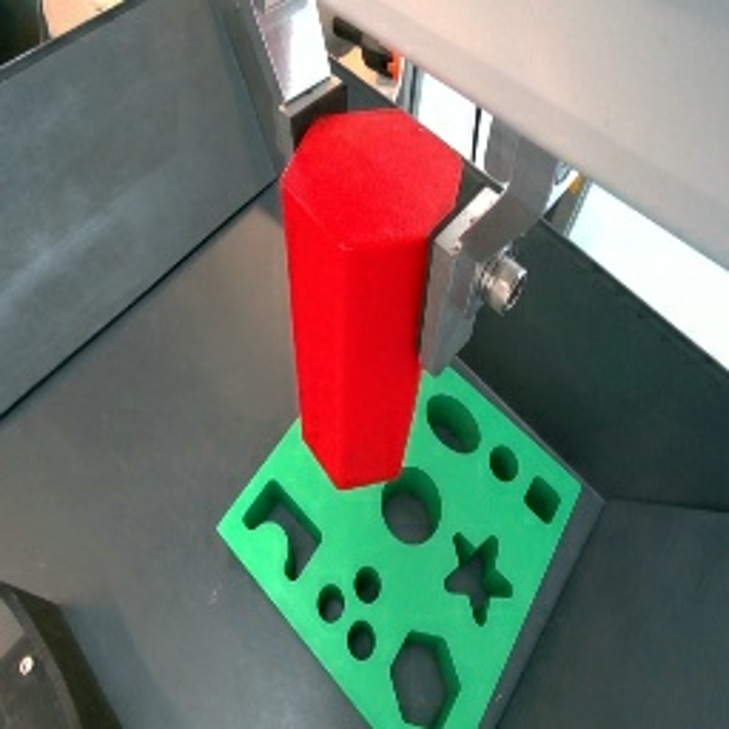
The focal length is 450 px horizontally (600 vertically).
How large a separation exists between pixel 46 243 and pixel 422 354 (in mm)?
491

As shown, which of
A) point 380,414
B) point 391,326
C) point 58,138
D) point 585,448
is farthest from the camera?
point 58,138

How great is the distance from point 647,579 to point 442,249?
367 millimetres

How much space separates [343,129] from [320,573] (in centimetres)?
28.9

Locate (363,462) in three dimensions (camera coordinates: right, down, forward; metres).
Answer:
(0.003, 0.029, 0.175)

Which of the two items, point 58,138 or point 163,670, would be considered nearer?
point 163,670

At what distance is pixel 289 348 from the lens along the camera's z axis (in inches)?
19.73

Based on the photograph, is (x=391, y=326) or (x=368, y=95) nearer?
(x=391, y=326)

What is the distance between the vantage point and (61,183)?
1.557 feet

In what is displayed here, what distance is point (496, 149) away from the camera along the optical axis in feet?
0.35

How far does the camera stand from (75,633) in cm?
38.4

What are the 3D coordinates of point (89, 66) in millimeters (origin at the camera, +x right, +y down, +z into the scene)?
(-293, -245, 483)

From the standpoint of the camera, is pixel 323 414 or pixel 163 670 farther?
pixel 163 670

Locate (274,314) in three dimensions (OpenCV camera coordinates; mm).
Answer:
(-95, -43, 519)

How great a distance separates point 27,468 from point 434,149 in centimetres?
48.2

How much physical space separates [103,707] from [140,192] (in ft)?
1.30

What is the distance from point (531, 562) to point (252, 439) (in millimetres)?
276

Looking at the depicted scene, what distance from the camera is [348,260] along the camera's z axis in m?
0.12

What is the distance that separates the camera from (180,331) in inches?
19.96

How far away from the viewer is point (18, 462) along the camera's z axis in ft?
1.45

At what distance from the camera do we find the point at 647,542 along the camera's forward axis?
38.4 cm

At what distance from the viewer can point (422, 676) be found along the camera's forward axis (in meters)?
0.38

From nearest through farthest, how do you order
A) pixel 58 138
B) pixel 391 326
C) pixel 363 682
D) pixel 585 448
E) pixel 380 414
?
pixel 391 326
pixel 380 414
pixel 363 682
pixel 585 448
pixel 58 138
